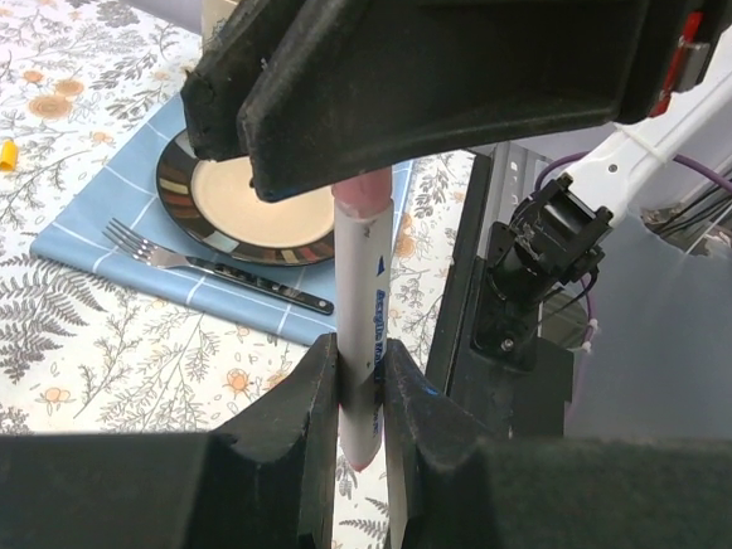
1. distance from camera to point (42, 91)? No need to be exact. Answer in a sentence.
In camera coordinates, point (42, 91) has a depth of 0.54 meters.
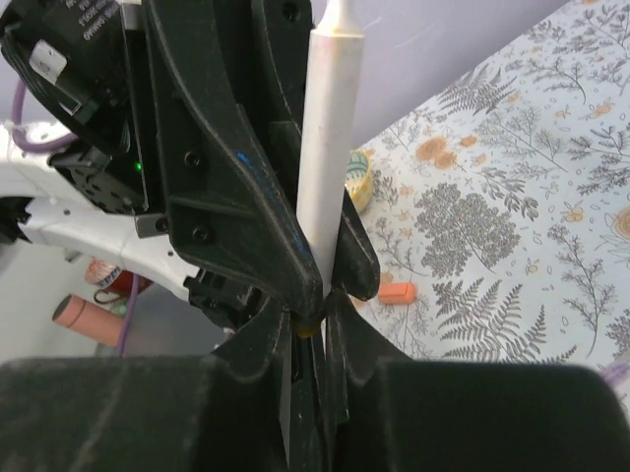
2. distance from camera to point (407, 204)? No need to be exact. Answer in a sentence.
In camera coordinates, point (407, 204) has a depth of 0.52 meters.
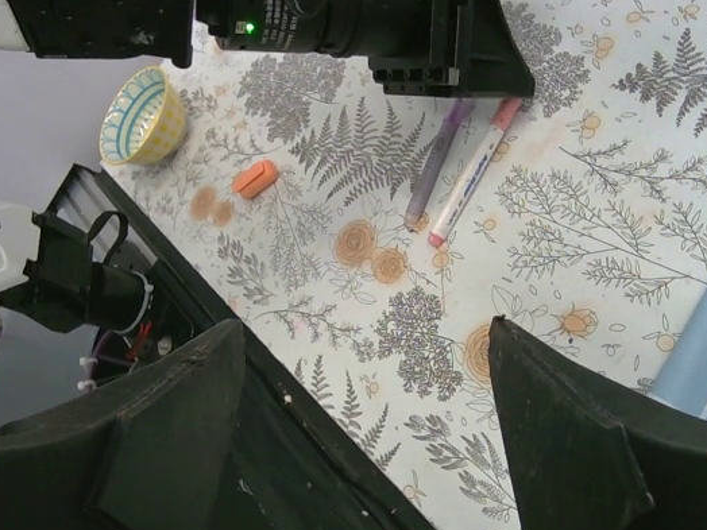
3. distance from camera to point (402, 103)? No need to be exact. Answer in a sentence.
In camera coordinates, point (402, 103) has a depth of 0.44 meters.
